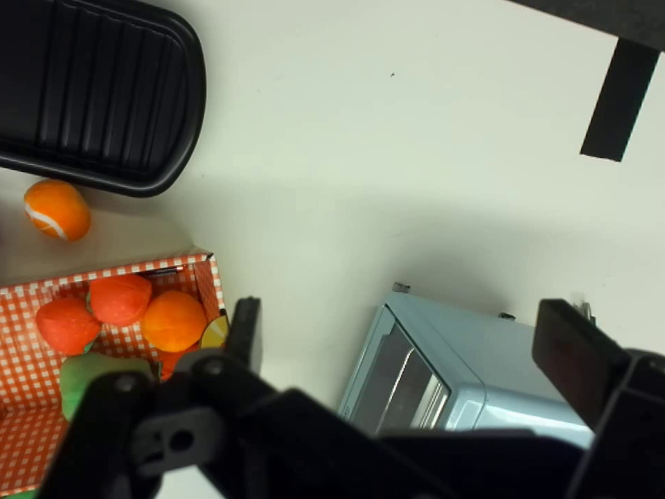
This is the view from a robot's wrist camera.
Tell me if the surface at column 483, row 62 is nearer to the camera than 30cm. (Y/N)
N.

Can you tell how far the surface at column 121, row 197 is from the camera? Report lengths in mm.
Roughly 454mm.

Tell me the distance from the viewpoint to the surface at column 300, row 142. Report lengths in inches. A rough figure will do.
Roughly 19in.

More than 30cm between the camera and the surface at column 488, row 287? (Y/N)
Y.

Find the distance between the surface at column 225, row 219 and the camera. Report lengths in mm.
Roughly 484mm.

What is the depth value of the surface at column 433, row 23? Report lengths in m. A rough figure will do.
Roughly 0.47m.

